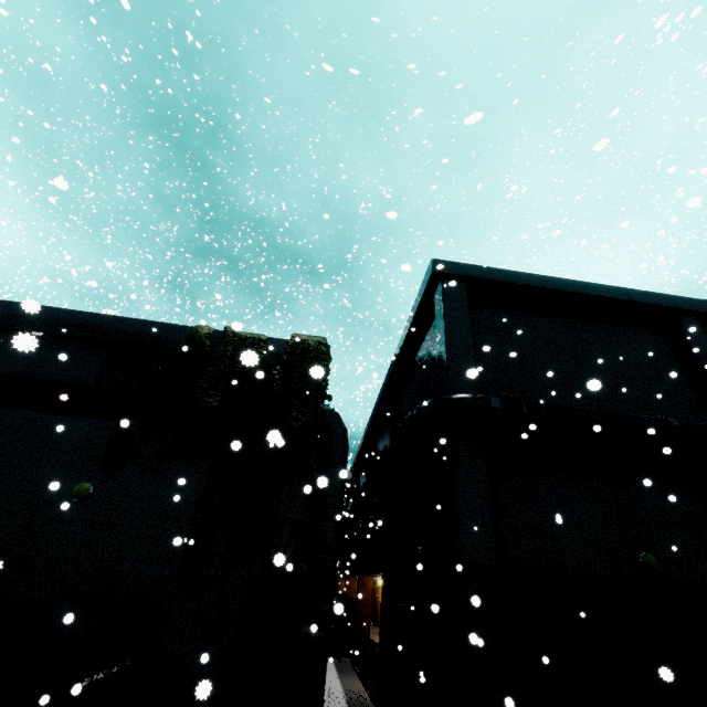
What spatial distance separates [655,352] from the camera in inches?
560

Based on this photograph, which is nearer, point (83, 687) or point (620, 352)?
point (83, 687)

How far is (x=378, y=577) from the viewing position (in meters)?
25.6

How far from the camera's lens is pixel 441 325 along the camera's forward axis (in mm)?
13516

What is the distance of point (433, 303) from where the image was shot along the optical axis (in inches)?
617

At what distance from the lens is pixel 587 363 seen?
44.4ft

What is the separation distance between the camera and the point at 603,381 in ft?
43.2

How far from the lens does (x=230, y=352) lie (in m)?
11.3

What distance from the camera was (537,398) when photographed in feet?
40.8

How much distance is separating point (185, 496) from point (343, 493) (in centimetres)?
444

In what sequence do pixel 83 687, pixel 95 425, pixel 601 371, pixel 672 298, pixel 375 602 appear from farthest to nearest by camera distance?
pixel 375 602 > pixel 672 298 > pixel 601 371 > pixel 95 425 > pixel 83 687

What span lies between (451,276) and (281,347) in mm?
7445

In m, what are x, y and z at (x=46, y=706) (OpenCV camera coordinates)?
(-6.07, 6.99, 7.00)

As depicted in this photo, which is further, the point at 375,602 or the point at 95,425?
the point at 375,602

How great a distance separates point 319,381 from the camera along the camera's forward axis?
11.1 metres

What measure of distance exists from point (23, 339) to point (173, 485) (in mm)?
8928

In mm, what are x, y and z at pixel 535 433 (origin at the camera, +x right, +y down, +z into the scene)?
(5434, 2395, 10570)

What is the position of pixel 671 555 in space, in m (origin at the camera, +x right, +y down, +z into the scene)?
(9.07, 5.76, 10.09)

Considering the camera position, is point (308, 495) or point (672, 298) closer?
point (308, 495)

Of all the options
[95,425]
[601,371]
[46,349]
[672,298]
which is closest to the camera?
[95,425]

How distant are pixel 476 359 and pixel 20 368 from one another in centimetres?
1470

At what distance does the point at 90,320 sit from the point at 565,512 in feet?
52.0

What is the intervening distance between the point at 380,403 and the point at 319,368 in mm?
21800
